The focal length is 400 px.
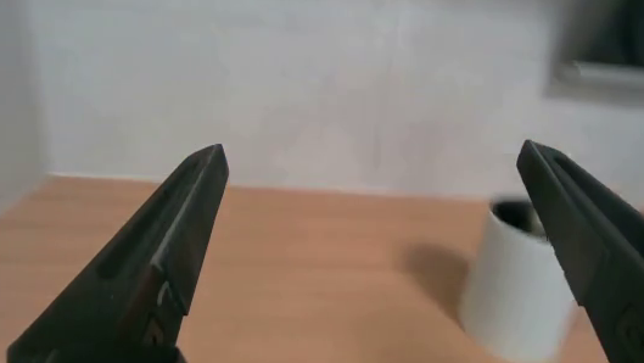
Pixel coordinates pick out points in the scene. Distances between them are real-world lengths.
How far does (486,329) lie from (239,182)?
0.673m

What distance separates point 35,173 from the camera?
91.4 centimetres

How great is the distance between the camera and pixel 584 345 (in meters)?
0.600

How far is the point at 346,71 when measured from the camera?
0.926 meters

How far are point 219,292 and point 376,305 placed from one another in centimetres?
25.1

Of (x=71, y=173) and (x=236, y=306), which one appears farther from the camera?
(x=71, y=173)

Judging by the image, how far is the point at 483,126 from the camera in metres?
1.009

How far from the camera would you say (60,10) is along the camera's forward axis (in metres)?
0.839

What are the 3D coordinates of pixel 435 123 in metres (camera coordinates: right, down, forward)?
(0.289, -0.147, 0.997)

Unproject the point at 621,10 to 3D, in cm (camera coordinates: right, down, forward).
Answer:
(63.5, -36.3, 78.8)

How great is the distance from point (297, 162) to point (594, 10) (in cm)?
81.9

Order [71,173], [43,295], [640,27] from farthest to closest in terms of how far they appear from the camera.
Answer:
[71,173] → [640,27] → [43,295]

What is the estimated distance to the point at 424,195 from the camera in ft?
3.550

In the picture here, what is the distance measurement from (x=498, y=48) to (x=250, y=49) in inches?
23.19

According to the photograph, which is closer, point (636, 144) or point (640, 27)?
point (640, 27)

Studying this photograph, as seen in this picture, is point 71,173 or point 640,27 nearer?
point 640,27

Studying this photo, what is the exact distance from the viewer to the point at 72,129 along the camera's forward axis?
938 millimetres

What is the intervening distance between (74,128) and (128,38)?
0.818 ft

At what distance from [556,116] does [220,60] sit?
0.866 metres

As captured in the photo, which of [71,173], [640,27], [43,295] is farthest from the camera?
[71,173]

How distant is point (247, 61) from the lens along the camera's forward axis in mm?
902

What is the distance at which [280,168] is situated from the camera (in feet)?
3.337

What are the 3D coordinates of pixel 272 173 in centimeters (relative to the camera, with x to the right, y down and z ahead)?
(-12.6, -2.0, 102.2)
